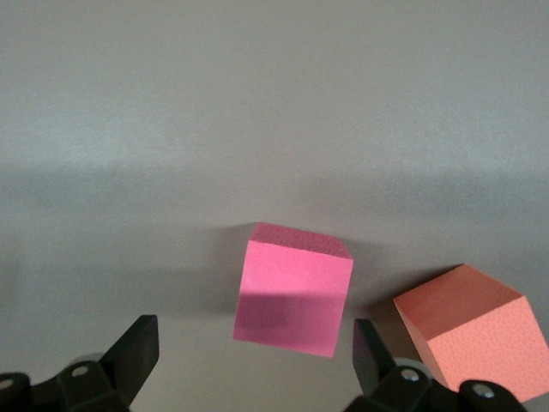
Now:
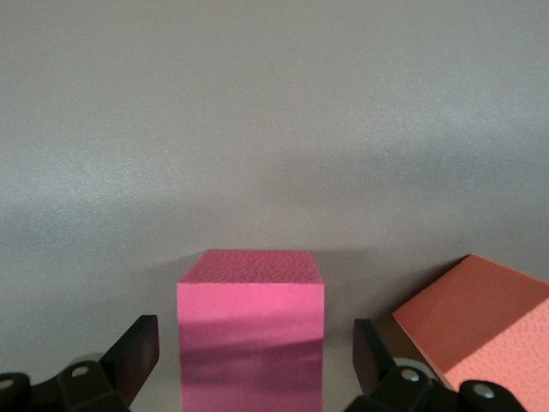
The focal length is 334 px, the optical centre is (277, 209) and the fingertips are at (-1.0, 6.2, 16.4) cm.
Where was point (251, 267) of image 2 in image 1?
[297, 239]
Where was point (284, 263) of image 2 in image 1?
[320, 241]
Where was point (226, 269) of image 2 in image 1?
[279, 237]
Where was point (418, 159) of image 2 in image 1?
[437, 181]
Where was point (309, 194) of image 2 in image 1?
[346, 193]
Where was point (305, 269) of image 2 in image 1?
[338, 249]
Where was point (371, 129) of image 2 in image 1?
[404, 150]
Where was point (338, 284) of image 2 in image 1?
[355, 267]
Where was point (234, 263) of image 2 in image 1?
[283, 234]
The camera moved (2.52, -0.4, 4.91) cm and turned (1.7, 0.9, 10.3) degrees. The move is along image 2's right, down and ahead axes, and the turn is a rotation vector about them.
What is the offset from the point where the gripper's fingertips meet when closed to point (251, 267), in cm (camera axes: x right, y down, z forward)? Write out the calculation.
In image 1: (297, 239)
Lens distortion: small
With the camera's turn undone = (297, 239) rotated by (-1.7, -0.9, -10.3) degrees = (298, 245)
Shift in x = 298 − 251 = 47 px
Pixels from centre = 298 − 277 = 21 px
Depth = (focal length × move right − pixels from centre × move ahead) ÷ shift = (334 × 2.52 − 21 × 4.91) ÷ 47 = (841.68 − 103.11) ÷ 47 = 738.57 ÷ 47 = 15.7 cm
Right of the camera = (x − centre x) × depth ÷ focal length = (251 − 277) × 15.7 ÷ 334 = -1.2 cm
Down from the camera = (y − centre y) × depth ÷ focal length = (267 − 209) × 15.7 ÷ 334 = 2.7 cm
Offset = (right, down, depth) − fingertips = (-1.2, 2.7, 15.7) − (-1.0, 6.2, 16.4) = (-0.2, -3.5, -0.7) cm
Between the fingers? no
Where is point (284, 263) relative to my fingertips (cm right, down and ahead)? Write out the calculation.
In image 1: (320, 241)
Lens distortion: small
With the camera's turn undone = (320, 241) rotated by (-1.7, -0.9, -10.3) degrees = (321, 243)
Shift in x = 321 − 284 = 37 px
Pixels from centre = 321 − 277 = 44 px
Depth = (focal length × move right − pixels from centre × move ahead) ÷ shift = (334 × 2.52 − 44 × 4.91) ÷ 37 = (841.68 − 216.04) ÷ 37 = 625.64 ÷ 37 = 16.9 cm
Right of the camera = (x − centre x) × depth ÷ focal length = (284 − 277) × 16.9 ÷ 334 = 0.4 cm
Down from the camera = (y − centre y) × depth ÷ focal length = (263 − 209) × 16.9 ÷ 334 = 2.7 cm
Offset = (right, down, depth) − fingertips = (0.4, 2.7, 16.9) − (-1.0, 6.2, 16.4) = (1.4, -3.5, 0.5) cm
Between the fingers? no
